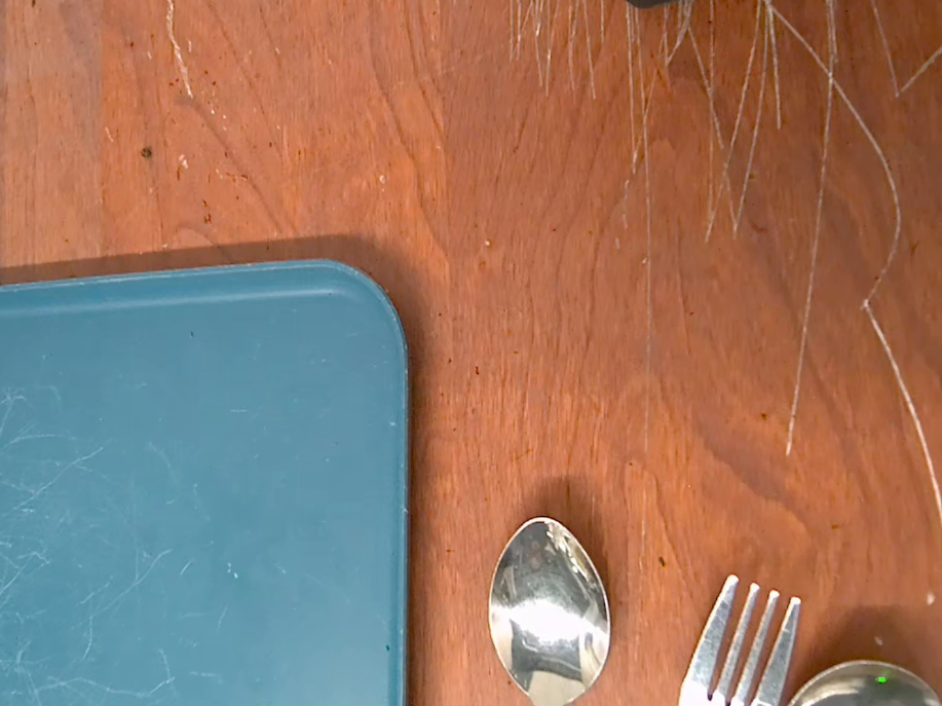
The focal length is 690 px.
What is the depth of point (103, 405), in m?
0.273
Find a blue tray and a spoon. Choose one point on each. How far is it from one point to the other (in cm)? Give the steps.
Blue tray: at (116, 458), depth ≈ 26.8 cm
Spoon: at (548, 595), depth ≈ 19.7 cm
Difference across the image ≈ 15.9 cm
Depth difference = 26.8 − 19.7 = 7.1 cm
Straight-line distance = √(difference across the image² + depth difference²) = √(15.9² + 7.1²) = 17.4 cm
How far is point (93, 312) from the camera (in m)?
0.280
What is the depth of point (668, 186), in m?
0.208
